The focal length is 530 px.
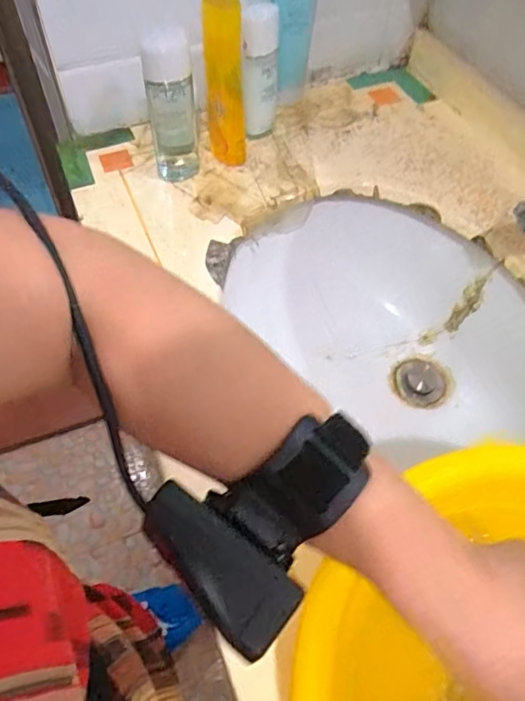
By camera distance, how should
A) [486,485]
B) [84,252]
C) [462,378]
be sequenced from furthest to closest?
[462,378] → [486,485] → [84,252]

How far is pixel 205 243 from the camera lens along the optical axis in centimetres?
56.9

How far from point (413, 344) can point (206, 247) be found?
314 millimetres

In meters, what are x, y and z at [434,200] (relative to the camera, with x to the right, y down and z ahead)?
(0.197, -0.173, 0.619)

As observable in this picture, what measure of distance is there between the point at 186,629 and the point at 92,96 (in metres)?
0.918

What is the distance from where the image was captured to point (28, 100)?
0.694 m

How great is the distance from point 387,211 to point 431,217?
51 mm

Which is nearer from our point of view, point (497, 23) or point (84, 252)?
point (84, 252)

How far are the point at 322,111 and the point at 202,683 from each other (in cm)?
101.9

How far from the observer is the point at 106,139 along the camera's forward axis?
2.135 ft

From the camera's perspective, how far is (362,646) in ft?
1.121

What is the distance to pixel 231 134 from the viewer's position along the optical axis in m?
0.625

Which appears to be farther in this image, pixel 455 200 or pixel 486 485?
pixel 455 200

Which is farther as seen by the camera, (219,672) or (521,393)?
(219,672)

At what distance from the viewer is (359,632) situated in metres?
0.345

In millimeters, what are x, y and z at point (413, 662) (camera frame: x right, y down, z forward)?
(93, 194, 339)

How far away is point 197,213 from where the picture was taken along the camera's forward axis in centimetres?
59.7

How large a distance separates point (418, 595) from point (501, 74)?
2.249 feet

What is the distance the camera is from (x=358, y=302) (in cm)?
70.2

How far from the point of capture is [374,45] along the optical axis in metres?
0.771

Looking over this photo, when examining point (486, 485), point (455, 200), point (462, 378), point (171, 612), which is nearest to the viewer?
point (486, 485)

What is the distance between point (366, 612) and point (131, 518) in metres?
0.868

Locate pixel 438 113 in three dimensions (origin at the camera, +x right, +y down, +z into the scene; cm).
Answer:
(23.3, -31.5, 71.3)
